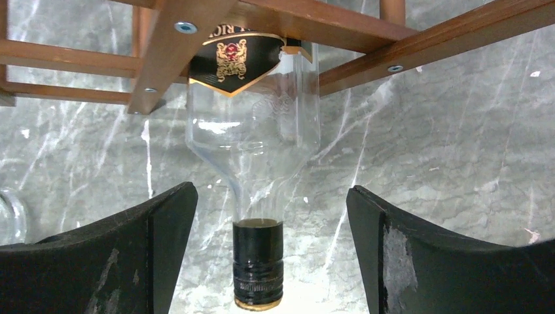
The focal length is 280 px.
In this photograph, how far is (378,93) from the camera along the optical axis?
0.229m

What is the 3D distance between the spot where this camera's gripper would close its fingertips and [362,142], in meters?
0.113

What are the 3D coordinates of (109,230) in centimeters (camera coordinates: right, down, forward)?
(-5.1, 2.2, 8.3)

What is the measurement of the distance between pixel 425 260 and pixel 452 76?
19.4 centimetres

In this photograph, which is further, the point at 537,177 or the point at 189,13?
the point at 537,177

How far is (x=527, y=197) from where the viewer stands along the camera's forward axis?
0.200 metres

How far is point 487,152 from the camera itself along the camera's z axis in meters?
0.207

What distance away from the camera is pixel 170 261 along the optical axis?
0.386 feet

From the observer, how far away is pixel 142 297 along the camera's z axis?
9.5 cm

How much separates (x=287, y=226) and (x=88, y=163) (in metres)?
0.236

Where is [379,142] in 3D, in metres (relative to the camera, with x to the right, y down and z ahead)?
(0.078, -0.011, 0.229)

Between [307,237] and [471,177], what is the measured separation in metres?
0.135

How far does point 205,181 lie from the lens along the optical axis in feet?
0.892

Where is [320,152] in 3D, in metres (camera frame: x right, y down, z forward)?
(0.032, -0.002, 0.242)

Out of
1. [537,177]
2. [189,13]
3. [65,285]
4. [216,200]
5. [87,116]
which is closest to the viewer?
[65,285]

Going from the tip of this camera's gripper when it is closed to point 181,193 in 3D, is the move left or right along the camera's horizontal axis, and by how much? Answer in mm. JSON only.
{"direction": "left", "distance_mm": 40}

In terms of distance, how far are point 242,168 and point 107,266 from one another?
80 millimetres

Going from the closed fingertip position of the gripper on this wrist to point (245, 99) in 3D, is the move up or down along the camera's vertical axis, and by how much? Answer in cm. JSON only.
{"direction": "up", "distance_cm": 4.6}

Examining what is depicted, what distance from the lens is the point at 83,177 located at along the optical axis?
1.035 feet

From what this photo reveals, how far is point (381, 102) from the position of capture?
228 mm

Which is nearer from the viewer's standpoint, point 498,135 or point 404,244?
point 404,244

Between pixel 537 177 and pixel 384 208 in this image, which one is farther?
pixel 537 177

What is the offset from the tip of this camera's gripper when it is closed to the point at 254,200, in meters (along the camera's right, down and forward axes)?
(-0.009, 0.005, 0.002)

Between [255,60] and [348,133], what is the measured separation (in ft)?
0.404

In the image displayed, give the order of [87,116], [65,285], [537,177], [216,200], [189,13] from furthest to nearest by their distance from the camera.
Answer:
1. [87,116]
2. [216,200]
3. [537,177]
4. [189,13]
5. [65,285]

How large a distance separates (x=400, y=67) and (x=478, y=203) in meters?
0.133

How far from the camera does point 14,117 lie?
0.348m
